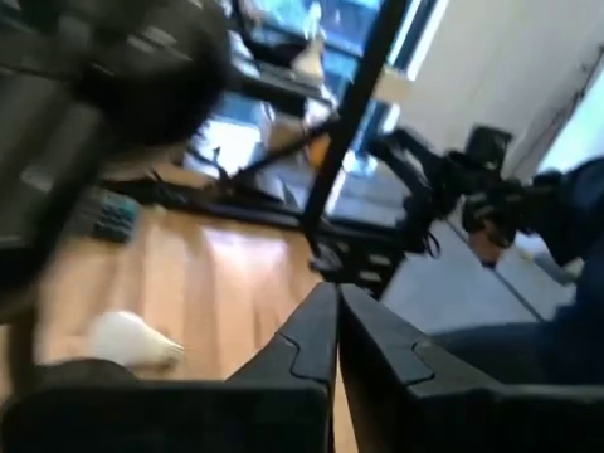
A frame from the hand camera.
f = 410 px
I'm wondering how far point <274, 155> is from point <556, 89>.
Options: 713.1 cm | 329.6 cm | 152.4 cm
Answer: 329.6 cm
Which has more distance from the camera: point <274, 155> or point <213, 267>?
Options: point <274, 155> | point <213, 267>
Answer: point <274, 155>
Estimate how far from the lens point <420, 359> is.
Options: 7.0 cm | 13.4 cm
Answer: 7.0 cm
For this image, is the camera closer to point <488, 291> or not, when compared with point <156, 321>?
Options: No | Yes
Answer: No
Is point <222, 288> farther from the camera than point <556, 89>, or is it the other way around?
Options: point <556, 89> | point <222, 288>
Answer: point <556, 89>
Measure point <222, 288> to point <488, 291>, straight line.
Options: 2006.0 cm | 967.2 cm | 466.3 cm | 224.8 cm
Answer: 224.8 cm
